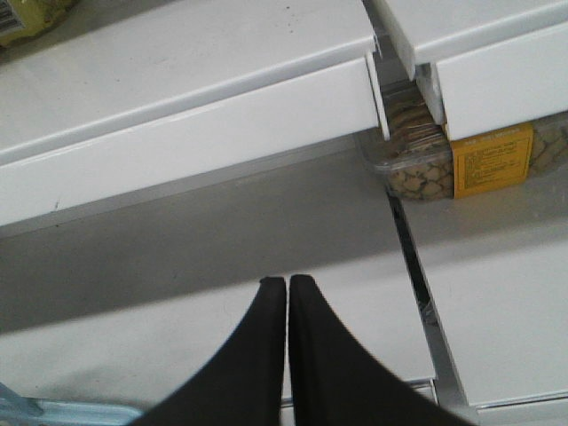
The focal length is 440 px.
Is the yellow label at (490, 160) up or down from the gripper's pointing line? For pointing at the yellow label at (490, 160), the required vertical shift in the tool frame is down.
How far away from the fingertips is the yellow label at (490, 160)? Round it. From the fingertips, the distance to the yellow label at (490, 160) comes to 38 cm.
